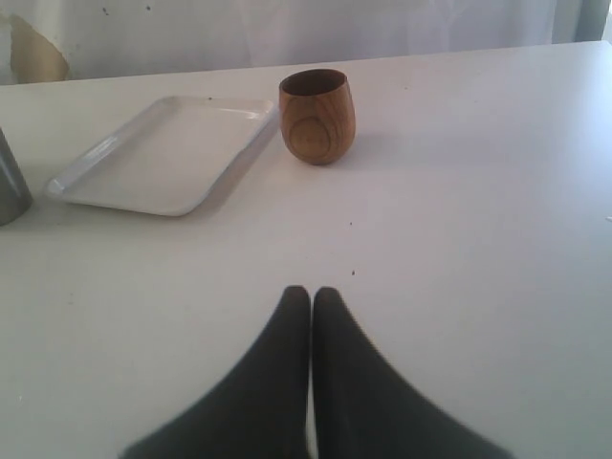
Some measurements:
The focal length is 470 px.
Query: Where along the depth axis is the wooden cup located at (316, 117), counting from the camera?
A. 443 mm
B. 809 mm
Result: A
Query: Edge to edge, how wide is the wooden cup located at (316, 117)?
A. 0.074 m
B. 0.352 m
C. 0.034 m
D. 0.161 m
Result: A
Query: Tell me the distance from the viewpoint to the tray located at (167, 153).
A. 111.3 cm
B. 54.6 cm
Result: B
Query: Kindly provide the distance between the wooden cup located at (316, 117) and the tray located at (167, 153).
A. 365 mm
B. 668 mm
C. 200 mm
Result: C
